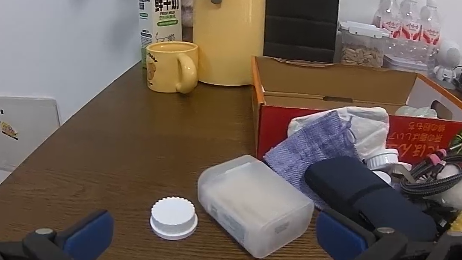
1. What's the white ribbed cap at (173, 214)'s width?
3.9 cm
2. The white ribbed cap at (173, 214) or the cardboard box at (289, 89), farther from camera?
the cardboard box
